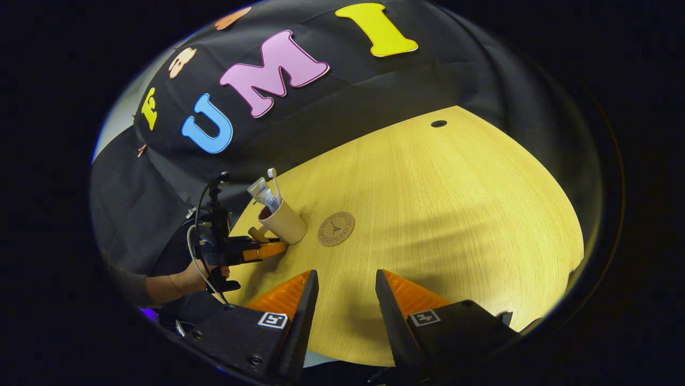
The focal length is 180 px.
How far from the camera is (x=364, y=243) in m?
0.277

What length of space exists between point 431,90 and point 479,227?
1.775 feet

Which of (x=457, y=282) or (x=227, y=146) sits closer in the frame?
(x=457, y=282)

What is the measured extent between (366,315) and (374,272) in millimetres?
75

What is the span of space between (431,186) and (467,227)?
11.6 centimetres

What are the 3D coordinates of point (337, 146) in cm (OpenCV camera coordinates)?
(-2.2, -24.9, 69.8)

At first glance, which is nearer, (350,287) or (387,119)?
(350,287)

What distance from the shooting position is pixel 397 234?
25.4 centimetres

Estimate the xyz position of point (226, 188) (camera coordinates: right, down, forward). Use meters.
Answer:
(-0.737, -0.065, 0.901)

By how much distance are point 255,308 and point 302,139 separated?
0.706 m

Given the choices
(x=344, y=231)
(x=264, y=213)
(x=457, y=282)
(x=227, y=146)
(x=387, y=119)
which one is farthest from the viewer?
(x=227, y=146)

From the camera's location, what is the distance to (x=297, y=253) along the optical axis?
1.154 feet

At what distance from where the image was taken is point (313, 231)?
37.7 cm

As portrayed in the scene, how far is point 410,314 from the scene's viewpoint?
0.225 feet

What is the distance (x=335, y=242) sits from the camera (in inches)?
12.29

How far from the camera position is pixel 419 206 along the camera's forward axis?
26.9cm

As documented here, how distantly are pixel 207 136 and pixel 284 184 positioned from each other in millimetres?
520

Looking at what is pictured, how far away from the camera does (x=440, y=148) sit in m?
0.337

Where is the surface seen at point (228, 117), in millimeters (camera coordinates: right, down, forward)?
(-503, -398, 549)

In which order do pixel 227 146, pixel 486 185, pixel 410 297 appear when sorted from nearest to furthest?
1. pixel 410 297
2. pixel 486 185
3. pixel 227 146

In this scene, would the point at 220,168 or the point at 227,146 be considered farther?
the point at 220,168

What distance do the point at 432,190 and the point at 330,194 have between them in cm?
26.2

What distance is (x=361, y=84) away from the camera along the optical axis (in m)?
0.457
